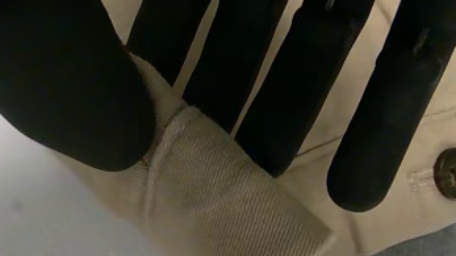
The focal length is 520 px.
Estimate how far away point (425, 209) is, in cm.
18.9
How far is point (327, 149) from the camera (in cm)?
18.3
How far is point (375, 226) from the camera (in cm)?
18.2
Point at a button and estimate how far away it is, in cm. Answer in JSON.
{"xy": [455, 170], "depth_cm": 19.5}
